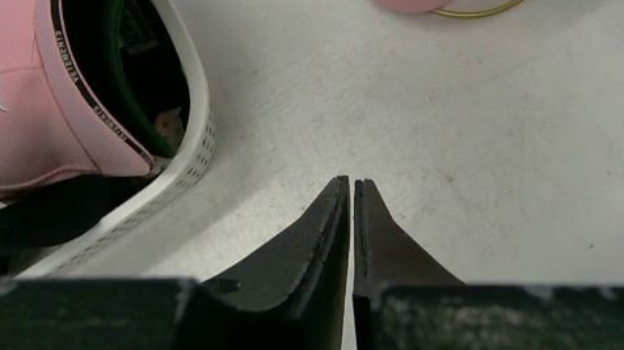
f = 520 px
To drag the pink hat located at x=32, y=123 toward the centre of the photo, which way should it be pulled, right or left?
right
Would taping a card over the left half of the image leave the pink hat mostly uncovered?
no
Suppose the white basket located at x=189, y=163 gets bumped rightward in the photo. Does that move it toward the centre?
yes
